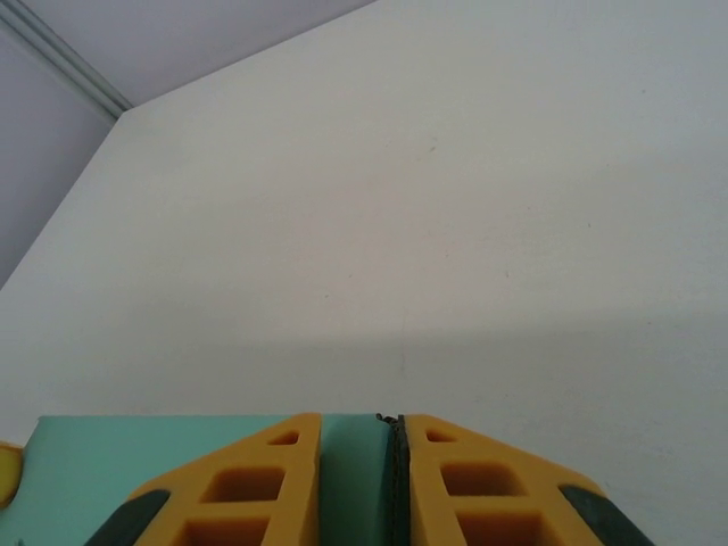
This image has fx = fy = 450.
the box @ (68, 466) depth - 0.129 m
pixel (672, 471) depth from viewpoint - 0.141 m
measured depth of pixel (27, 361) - 0.373 m
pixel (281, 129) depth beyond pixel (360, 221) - 0.111 m
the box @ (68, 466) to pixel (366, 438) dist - 0.101 m
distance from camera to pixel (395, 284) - 0.234 m
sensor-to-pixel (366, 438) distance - 0.085 m
